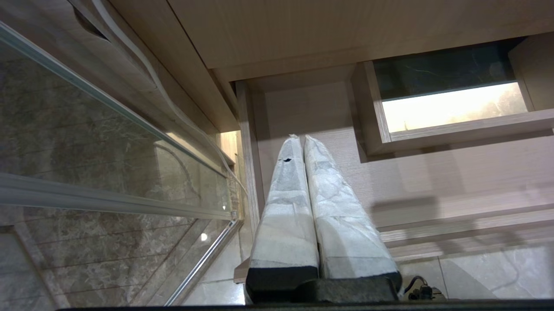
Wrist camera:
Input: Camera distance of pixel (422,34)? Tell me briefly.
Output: Roughly 0.440 m.
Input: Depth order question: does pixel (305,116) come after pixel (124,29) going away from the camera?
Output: yes
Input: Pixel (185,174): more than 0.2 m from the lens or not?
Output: yes
